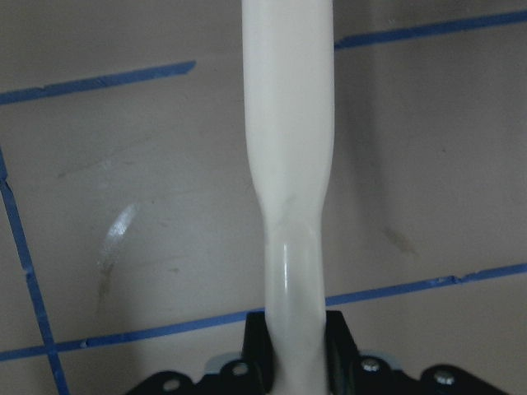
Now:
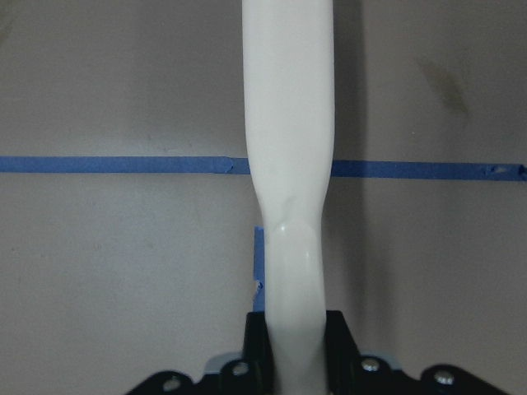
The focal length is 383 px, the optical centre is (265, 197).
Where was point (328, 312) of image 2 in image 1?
on the gripper
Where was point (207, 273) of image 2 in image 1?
hidden
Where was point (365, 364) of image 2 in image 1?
on the gripper
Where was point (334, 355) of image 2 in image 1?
on the gripper
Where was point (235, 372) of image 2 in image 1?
on the gripper
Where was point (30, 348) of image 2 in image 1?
out of view
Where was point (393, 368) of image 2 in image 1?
on the gripper
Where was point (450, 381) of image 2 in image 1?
on the gripper
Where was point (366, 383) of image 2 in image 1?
on the gripper
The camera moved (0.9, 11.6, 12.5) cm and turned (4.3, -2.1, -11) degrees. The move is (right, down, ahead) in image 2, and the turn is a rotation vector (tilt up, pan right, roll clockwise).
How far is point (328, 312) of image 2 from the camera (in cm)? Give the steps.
Match in image 1: it moves with the camera, so can't triangulate
Depth by eye ≈ 15.6 cm
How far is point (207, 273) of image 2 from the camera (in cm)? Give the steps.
Match in image 1: hidden, so can't triangulate
Depth by eye ≈ 23.5 cm
